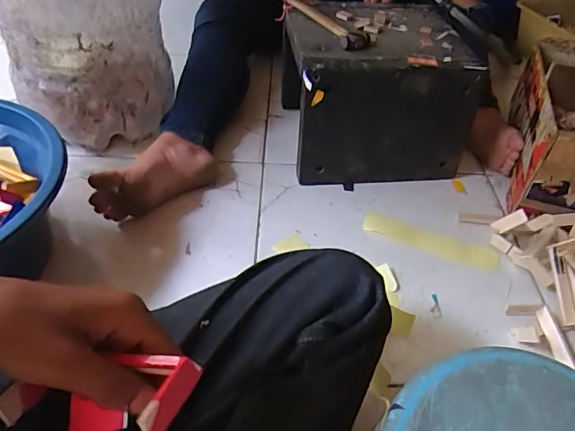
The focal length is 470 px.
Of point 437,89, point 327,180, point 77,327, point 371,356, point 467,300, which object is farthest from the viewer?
point 327,180

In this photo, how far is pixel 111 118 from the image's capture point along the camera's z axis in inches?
30.74

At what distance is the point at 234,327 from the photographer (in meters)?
0.389

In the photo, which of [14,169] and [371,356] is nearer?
[371,356]

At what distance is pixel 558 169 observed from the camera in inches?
25.13

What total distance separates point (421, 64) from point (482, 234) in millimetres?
272

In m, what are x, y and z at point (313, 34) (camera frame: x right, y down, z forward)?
(0.043, -0.283, 0.734)

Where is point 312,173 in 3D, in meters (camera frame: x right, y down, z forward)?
(0.042, -0.067, 0.756)

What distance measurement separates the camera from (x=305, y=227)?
2.280 feet

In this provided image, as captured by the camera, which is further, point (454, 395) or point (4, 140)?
point (4, 140)

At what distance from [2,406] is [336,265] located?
0.840 feet

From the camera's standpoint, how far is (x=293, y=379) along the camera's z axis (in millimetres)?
380

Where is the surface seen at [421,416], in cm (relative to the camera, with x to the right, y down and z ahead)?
(10.0, 14.8, 34.3)

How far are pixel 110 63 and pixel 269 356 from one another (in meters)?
0.542

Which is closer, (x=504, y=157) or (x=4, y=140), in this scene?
(x=4, y=140)

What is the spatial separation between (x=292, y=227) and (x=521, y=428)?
415 mm

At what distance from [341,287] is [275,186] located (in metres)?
0.383

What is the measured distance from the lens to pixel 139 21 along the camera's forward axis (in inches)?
28.67

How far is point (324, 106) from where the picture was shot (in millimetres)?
678

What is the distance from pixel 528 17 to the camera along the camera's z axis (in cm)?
110.8

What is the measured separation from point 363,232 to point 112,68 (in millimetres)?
447

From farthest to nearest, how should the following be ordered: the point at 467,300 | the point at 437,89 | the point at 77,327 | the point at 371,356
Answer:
the point at 437,89 → the point at 467,300 → the point at 371,356 → the point at 77,327

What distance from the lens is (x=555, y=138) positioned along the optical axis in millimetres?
617
